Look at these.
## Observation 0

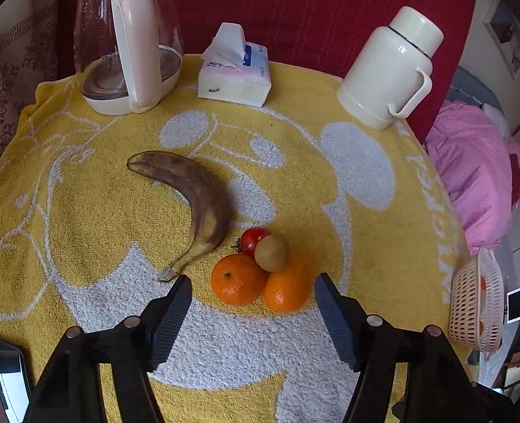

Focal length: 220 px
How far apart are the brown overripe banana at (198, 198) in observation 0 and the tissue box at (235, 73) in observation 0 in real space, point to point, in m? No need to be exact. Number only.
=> 0.17
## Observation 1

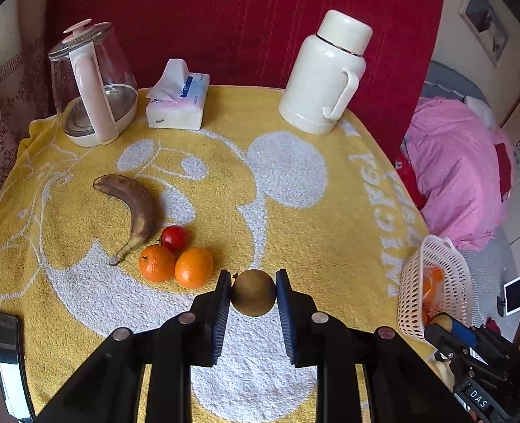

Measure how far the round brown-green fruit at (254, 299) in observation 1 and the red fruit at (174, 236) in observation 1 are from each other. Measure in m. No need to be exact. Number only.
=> 0.15
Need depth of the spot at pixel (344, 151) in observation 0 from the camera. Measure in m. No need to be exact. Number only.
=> 0.29
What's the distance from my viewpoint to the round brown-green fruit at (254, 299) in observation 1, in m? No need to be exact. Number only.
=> 0.11
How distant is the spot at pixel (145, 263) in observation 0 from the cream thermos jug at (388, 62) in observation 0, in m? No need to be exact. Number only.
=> 0.41
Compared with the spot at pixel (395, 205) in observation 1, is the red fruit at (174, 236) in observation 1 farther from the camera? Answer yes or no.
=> No.
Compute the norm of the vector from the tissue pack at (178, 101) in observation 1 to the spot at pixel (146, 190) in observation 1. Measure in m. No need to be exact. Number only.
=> 0.16
